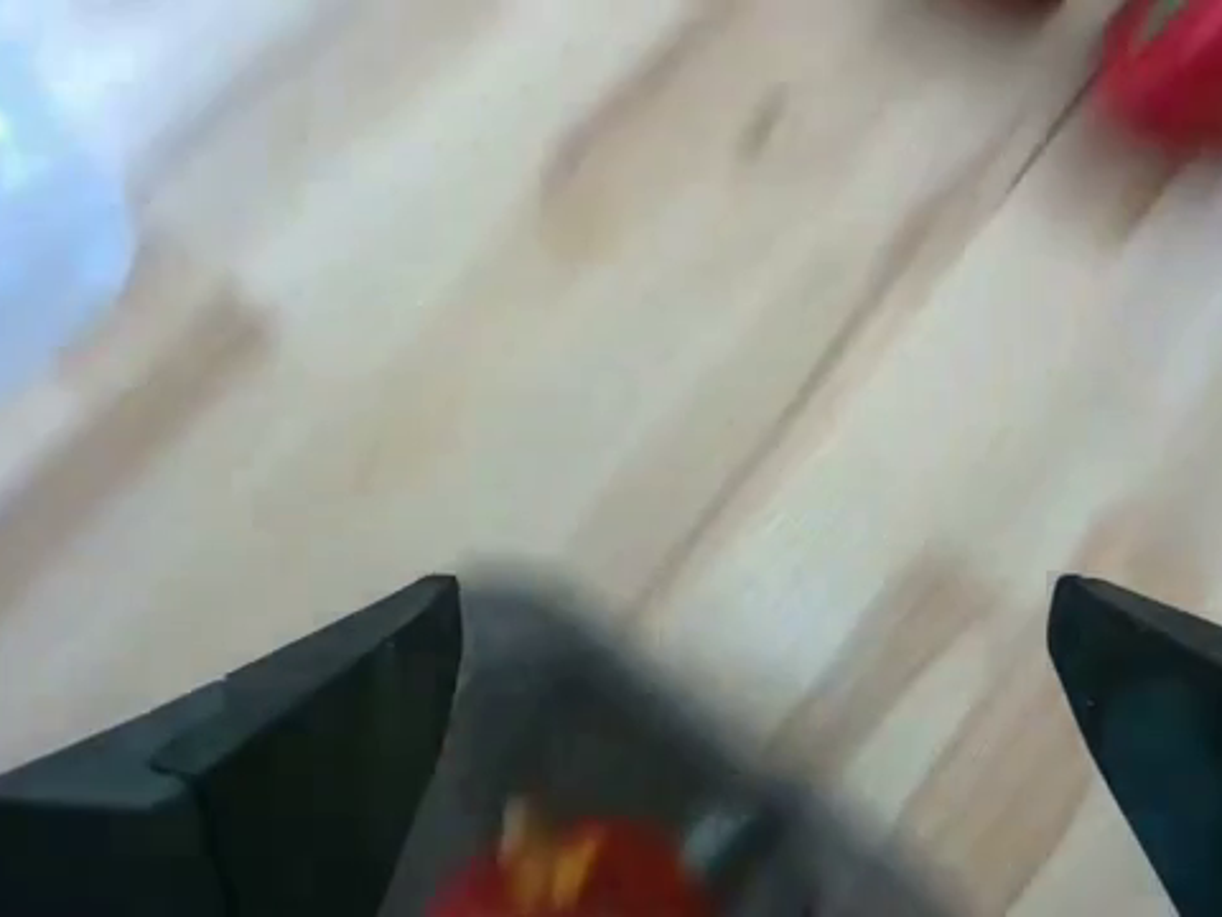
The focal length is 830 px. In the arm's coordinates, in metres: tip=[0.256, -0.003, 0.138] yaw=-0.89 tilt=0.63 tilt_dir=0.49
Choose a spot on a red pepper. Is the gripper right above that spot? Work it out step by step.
Red pepper: pixel (1220, 64)
Spot straight below the gripper: (658, 657)
Gap right in the image: about 0.175 m
Gap up in the image: about 0.184 m
Image right, in the arm's axes = (cos(yaw), sin(yaw)) = (cos(-0.89), sin(-0.89)) = (0.629, -0.777)
Image up, in the arm's axes = (-sin(yaw), cos(yaw)) = (0.777, 0.629)
Move = gap right * image right + gap up * image up = 0.175 * (0.629, -0.777) + 0.184 * (0.777, 0.629) = (0.253, -0.020) m
Target = tip + move = (0.256, -0.003) + (0.253, -0.020) = (0.509, -0.023) m
Length of the move = sqrt(0.253^2 + (-0.020)^2) = 0.254 m
Lined up (within 0.02 m)? 0.254 >= 0.02, so no
